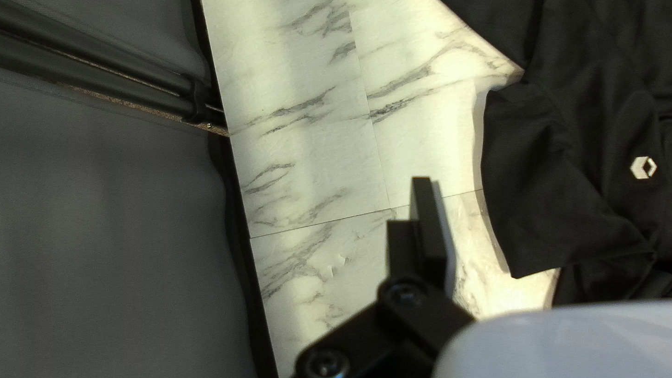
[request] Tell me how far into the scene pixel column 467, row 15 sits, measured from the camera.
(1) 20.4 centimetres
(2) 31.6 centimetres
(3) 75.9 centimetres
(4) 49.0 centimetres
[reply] (4) 49.0 centimetres
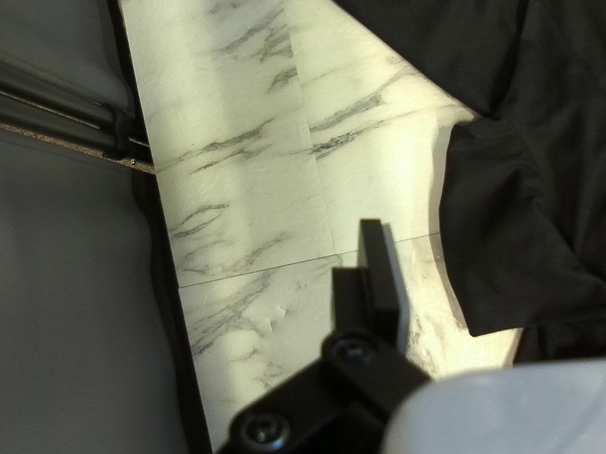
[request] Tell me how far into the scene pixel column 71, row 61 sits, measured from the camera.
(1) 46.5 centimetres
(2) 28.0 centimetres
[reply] (1) 46.5 centimetres
